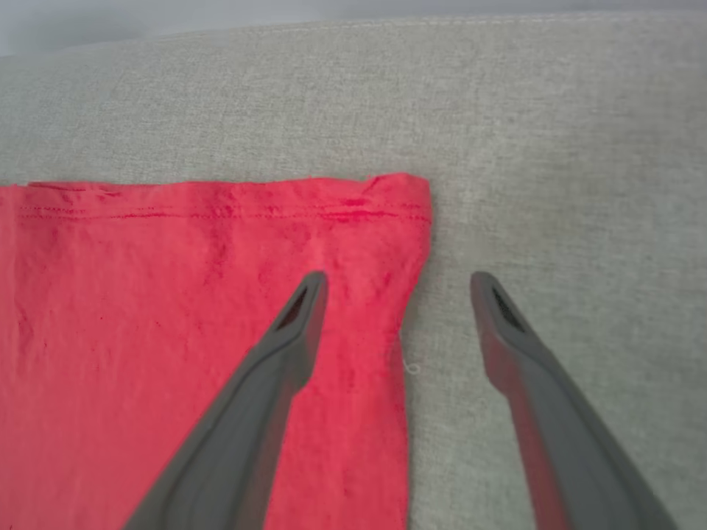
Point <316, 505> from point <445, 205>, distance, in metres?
0.147 m.

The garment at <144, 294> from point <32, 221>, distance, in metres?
0.101 m.

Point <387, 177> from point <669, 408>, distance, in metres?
0.144 m.

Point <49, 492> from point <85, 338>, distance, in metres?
0.098 m.

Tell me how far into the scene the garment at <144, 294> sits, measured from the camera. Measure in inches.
8.1 in.

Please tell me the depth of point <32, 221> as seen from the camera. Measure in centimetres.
23.6 cm.

